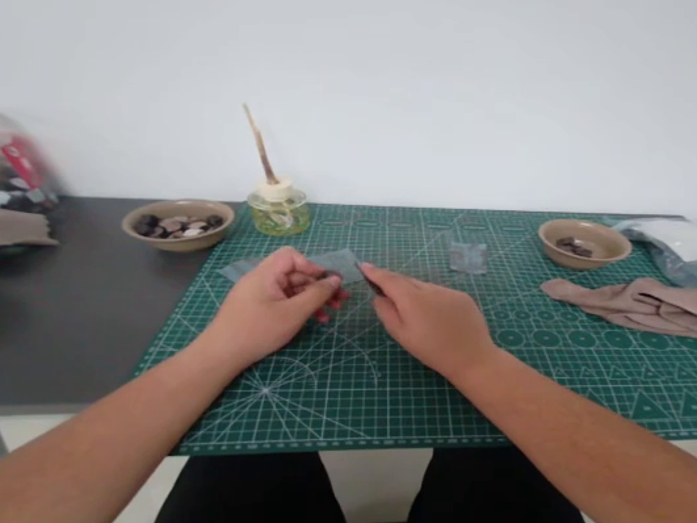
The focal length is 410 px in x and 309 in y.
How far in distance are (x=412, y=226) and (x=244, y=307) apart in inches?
12.38

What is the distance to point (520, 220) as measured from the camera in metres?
0.584

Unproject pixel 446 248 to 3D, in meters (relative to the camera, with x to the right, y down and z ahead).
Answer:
(0.129, -0.022, 0.519)

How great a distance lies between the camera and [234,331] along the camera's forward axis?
32.6cm

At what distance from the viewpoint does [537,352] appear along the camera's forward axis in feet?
1.170

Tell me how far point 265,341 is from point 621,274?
431 mm

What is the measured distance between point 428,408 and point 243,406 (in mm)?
146

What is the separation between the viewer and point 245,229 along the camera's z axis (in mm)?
571

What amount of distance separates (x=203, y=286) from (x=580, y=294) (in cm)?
40.9

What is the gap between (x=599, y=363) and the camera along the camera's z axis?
1.118 ft

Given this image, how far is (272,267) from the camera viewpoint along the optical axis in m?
0.348

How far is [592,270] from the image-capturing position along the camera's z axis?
47.3 cm

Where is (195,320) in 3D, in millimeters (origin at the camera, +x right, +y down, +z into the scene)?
(-142, 76, 421)

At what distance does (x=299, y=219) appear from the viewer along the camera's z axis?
1.882 ft

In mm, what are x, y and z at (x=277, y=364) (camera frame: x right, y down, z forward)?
(-60, 120, 367)

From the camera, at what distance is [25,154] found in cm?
59.9
